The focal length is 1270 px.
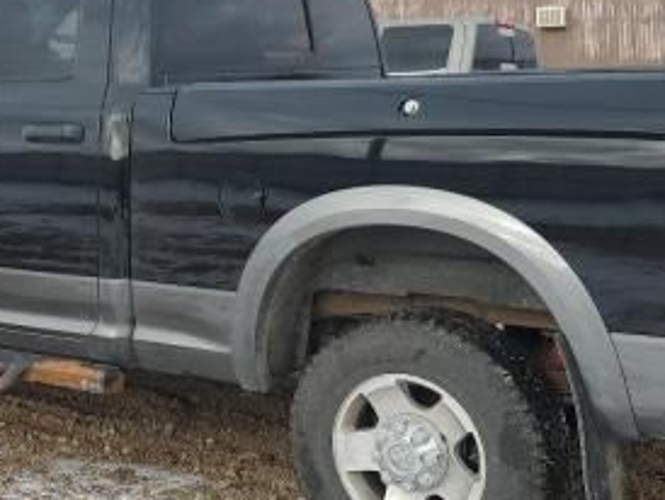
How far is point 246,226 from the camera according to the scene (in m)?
3.86

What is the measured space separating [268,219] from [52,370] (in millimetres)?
1129

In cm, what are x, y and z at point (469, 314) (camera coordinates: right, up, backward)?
(40, -19, -376)

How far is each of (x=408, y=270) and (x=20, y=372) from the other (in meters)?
1.57

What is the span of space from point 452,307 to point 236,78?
1244 millimetres

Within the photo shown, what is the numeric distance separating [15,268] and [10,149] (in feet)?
1.36

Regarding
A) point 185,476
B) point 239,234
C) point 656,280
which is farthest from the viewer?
point 185,476

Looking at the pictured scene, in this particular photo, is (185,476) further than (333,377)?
Yes

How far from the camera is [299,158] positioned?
3730mm

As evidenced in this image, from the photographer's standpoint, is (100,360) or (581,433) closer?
(581,433)

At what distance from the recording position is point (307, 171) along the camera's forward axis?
3.72 meters

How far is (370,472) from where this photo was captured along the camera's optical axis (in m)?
3.84

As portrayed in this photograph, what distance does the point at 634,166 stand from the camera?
323cm

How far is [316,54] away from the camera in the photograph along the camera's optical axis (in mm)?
4980

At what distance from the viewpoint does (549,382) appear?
12.2ft

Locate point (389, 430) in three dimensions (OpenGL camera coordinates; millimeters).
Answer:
(166, -531, -3728)

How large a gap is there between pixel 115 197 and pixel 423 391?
46.7 inches

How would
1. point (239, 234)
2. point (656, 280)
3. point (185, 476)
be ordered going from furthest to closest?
point (185, 476), point (239, 234), point (656, 280)

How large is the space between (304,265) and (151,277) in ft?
1.78

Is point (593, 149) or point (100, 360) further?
point (100, 360)

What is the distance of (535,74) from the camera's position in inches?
136

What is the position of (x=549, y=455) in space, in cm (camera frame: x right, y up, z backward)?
(60, -57, -353)

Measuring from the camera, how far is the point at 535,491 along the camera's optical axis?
3.53m
